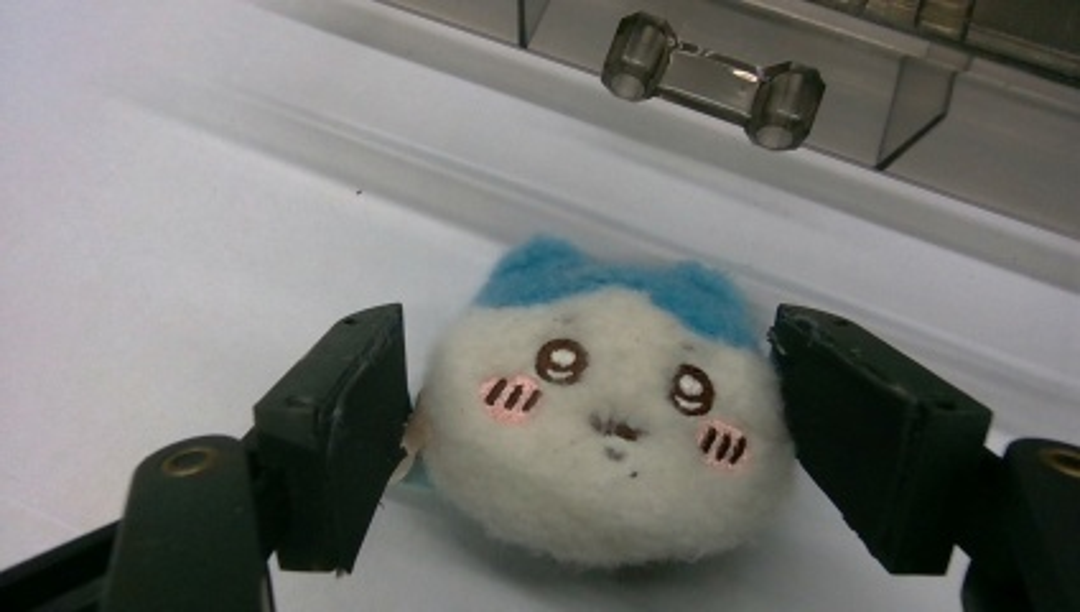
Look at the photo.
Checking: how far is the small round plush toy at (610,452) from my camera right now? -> That's 79 mm.
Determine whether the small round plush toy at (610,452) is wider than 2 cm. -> yes
